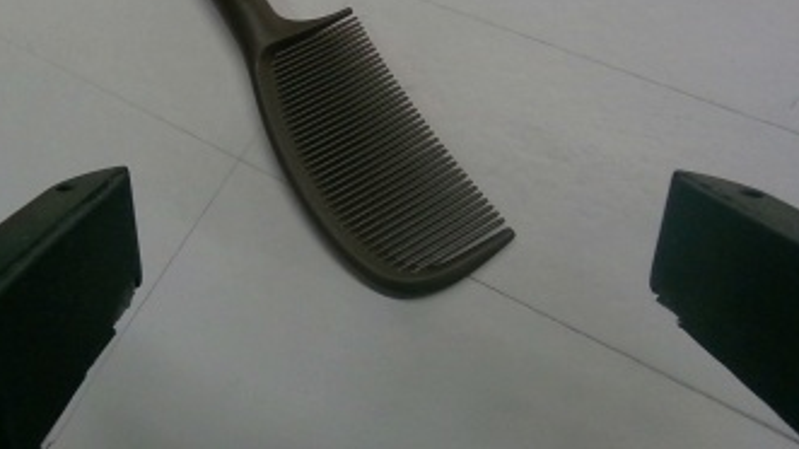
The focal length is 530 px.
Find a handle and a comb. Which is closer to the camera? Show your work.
Handle: at (254, 20), depth ≈ 20.2 cm
Comb: at (411, 223), depth ≈ 17.0 cm
Comparison: 17.0 < 20.2
Closer to the camera: comb
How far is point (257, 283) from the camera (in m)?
0.171
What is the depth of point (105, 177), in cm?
8.6
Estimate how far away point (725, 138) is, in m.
0.174
